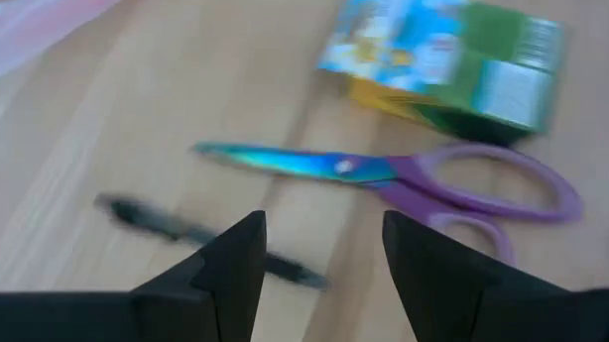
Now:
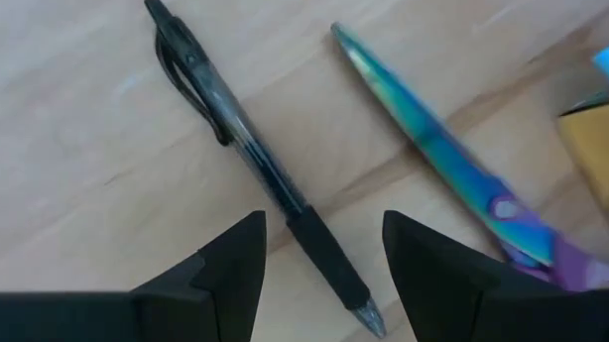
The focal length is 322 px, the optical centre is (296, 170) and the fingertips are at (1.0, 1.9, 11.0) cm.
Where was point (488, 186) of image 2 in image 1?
[326, 160]
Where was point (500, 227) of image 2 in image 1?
[351, 176]
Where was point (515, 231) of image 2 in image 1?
[362, 173]
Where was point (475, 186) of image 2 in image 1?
[317, 165]
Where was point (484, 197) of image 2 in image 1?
[328, 168]
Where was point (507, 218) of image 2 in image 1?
[348, 169]
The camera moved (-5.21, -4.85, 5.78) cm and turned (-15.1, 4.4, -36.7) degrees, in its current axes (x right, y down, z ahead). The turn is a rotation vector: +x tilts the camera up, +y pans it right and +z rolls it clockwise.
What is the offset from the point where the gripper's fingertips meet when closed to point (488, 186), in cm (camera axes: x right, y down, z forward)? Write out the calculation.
Same point in image 1: (326, 160)
Lens distortion: small
With the camera's turn undone = (326, 160) rotated by (15.1, -4.4, 36.7) degrees = (330, 92)
Parallax in x = 330 - 488 = -158 px
Pixels from centre = 330 - 296 = 34 px
Depth = (focal length * move right - pixels from centre * move ahead) / parallax = (322 * (-5.21) - 34 * 5.78) / (-158) = (-1677.62 - 196.52) / (-158) = -1874.14 / (-158) = 11.9 cm
Right of the camera = (x - centre x) * depth / focal length = (488 - 296) * 11.9 / 322 = 7.1 cm
Down from the camera = (y - centre y) * depth / focal length = (186 - 170) * 11.9 / 322 = 0.6 cm
From the fingertips = (right, down, depth) - fingertips = (7.1, 0.6, 11.9) - (1.0, 1.9, 11.0) = (6.1, -1.3, 0.9) cm
If I closed now, would that point be between the fingertips? no
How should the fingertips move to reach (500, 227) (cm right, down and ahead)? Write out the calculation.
Same point in image 1: (351, 176)
Lens distortion: small
With the camera's turn undone = (351, 176) rotated by (15.1, -4.4, 36.7) degrees = (340, 120)
Parallax in x = 340 - 500 = -160 px
Pixels from centre = 340 - 296 = 44 px
Depth = (focal length * move right - pixels from centre * move ahead) / parallax = (322 * (-5.21) - 44 * 5.78) / (-160) = (-1677.62 - 254.32) / (-160) = -1931.94 / (-160) = 12.1 cm
Right of the camera = (x - centre x) * depth / focal length = (500 - 296) * 12.1 / 322 = 7.7 cm
Down from the camera = (y - centre y) * depth / focal length = (227 - 170) * 12.1 / 322 = 2.1 cm
From the fingertips = (right, down, depth) - fingertips = (7.7, 2.1, 12.1) - (1.0, 1.9, 11.0) = (6.7, 0.2, 1.1) cm
If I closed now, would that point be between the fingertips? no
